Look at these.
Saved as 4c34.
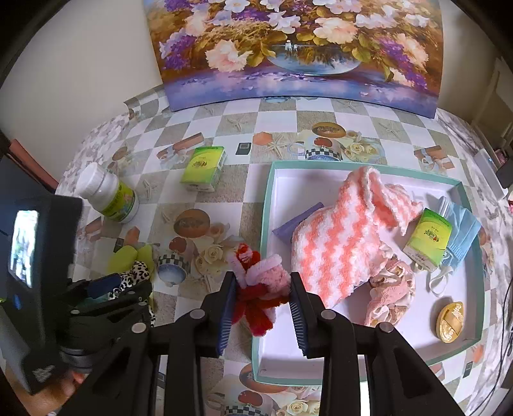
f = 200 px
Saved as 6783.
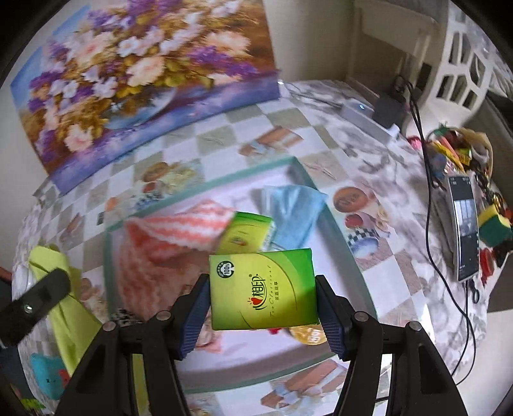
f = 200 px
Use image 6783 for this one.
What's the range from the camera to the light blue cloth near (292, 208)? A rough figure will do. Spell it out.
Twenty-two centimetres.
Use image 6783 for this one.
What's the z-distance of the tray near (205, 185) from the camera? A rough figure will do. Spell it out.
Twenty-five centimetres.
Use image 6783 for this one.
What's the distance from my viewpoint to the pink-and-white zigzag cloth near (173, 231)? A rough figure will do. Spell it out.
Nineteen centimetres.
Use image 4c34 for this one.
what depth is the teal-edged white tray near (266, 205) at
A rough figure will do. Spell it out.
Twenty-one centimetres.
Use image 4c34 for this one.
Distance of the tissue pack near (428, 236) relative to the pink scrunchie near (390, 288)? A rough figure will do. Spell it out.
Nine centimetres.
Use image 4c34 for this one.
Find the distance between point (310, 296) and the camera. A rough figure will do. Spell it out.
Nine centimetres.
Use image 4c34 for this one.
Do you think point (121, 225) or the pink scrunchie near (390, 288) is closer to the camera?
The pink scrunchie near (390, 288).
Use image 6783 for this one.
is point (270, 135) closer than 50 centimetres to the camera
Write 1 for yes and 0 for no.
1
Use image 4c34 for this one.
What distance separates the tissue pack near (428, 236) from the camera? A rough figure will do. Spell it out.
Sixteen centimetres.
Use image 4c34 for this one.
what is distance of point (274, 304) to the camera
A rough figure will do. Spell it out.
Eleven centimetres.
